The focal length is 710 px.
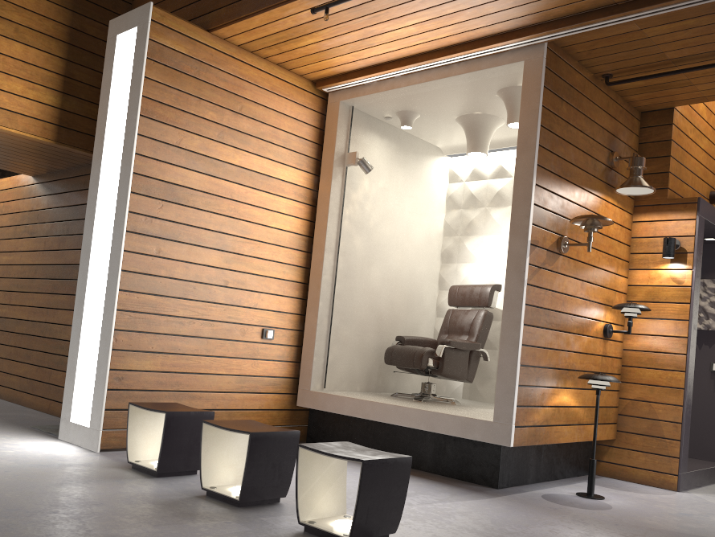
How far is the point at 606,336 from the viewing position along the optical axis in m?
5.63

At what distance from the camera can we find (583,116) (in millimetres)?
5327

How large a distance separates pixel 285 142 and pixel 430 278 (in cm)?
211

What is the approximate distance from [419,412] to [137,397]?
199cm

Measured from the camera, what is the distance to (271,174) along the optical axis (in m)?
5.77

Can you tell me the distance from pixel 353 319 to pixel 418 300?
3.17 feet

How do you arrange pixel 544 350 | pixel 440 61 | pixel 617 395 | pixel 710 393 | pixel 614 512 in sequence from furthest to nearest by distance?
pixel 710 393, pixel 617 395, pixel 440 61, pixel 544 350, pixel 614 512

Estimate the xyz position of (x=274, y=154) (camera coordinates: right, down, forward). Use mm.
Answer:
(-674, -917, 5787)

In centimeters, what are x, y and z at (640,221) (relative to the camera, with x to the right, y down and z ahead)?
(236, -39, 603)

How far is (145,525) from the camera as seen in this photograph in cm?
305

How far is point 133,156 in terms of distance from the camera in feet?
15.9

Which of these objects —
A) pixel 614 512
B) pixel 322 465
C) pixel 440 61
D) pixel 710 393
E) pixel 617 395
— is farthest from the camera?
pixel 710 393

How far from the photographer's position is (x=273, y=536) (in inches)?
122

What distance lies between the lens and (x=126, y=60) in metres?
5.07

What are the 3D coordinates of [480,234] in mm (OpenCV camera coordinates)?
(1195, -329, 6965)

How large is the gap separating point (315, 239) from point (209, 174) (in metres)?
1.14

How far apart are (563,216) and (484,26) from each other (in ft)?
4.64

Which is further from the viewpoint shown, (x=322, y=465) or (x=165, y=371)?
(x=165, y=371)

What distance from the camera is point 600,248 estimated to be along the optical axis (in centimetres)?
558

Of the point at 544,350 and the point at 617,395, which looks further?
the point at 617,395

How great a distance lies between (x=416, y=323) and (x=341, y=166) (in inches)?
69.5

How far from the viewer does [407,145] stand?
680cm

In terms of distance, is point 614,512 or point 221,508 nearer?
point 221,508
